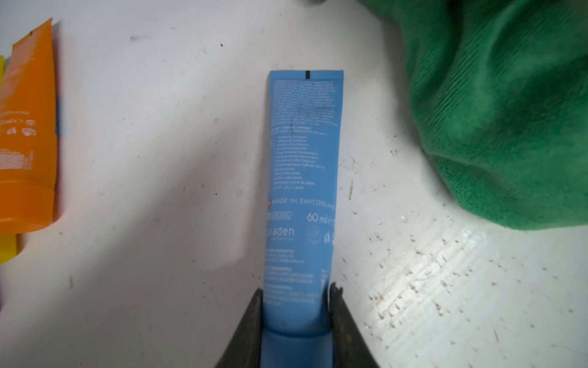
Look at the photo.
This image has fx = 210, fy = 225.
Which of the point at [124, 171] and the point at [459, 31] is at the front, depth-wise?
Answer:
point at [459, 31]
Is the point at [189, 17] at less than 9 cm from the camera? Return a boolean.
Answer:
False
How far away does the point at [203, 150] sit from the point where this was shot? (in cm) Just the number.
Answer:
13.1
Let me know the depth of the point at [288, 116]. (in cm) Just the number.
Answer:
11.5
